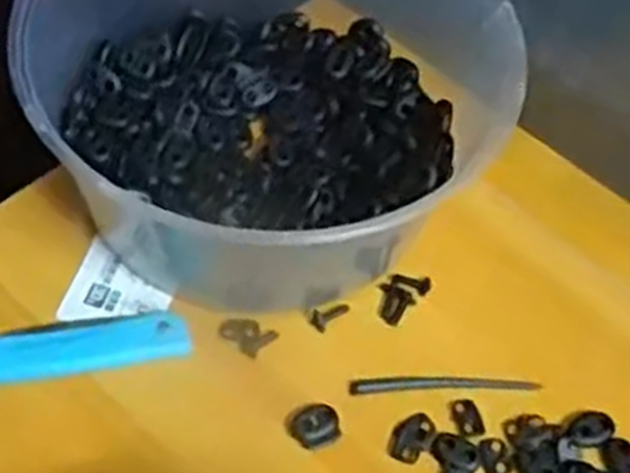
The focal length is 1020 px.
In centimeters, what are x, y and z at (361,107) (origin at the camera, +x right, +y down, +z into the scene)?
(2.4, -6.8, 54.1)

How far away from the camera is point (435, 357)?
0.488 m

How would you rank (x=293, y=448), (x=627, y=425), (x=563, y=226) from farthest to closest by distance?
1. (x=563, y=226)
2. (x=627, y=425)
3. (x=293, y=448)

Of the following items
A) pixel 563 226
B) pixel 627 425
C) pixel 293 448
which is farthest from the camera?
pixel 563 226

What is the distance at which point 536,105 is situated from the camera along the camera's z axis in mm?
559

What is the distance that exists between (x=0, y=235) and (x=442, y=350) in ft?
0.726

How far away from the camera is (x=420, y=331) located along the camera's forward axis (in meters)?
0.494

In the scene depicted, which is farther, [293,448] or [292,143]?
[292,143]

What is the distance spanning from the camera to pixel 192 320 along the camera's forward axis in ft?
1.576

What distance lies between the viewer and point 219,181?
0.514 meters

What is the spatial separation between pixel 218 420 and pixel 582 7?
0.283m

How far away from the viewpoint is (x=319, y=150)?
0.532m

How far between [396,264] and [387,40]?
5.15 inches

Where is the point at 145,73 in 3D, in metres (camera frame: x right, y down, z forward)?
(-0.091, -0.087, 0.539)

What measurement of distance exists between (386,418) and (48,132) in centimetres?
19.6

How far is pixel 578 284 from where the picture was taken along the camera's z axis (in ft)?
1.751

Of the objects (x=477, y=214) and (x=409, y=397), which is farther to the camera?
(x=477, y=214)

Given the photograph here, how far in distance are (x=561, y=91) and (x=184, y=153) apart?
7.96 inches

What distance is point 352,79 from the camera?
0.547 meters

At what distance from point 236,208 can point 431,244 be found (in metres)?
0.101

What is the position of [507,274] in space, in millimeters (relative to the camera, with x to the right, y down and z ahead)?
(96, 19, 524)

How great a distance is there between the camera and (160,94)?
0.539 m

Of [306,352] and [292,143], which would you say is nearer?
[306,352]
